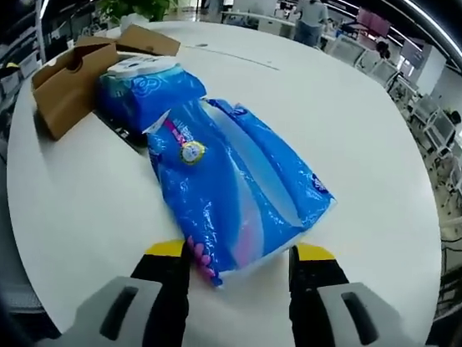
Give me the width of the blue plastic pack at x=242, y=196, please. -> About 8.5 centimetres
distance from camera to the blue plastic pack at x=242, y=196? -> About 9.1 centimetres
